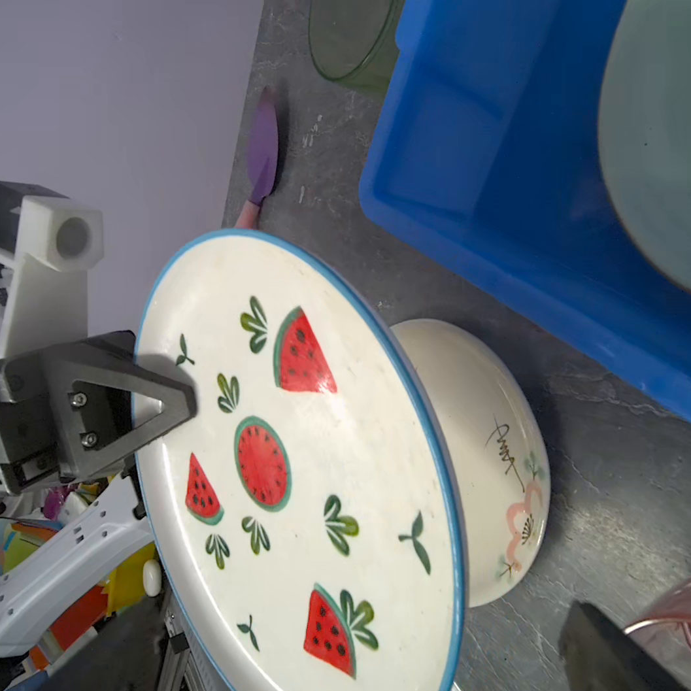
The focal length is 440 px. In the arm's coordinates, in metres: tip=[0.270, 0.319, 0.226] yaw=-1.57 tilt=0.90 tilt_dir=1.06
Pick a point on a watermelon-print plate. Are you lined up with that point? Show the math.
Watermelon-print plate: at (302, 499)
Going straight down, the gripper lands at: (457, 568)
Error right in the image ~ -0.081 m
Error up in the image ~ -0.004 m
Image right, in the arm's axes = (cos(yaw), sin(yaw)) = (cos(-1.57), sin(-1.57)) = (0.001, -1.000)
Image up, in the arm's axes = (-sin(yaw), cos(yaw)) = (1.000, 0.001)
Move = error right * image right + error up * image up = -0.081 * (0.001, -1.000) + (-0.004) * (1.000, 0.001) = (-0.004, 0.081) m
Target = tip + move = (0.270, 0.319) + (-0.004, 0.081) = (0.266, 0.400) m
Length of the move = sqrt((-0.004)**2 + 0.081**2) = 0.081 m
Lined up (within 0.02 m)? 0.081 >= 0.02, so no
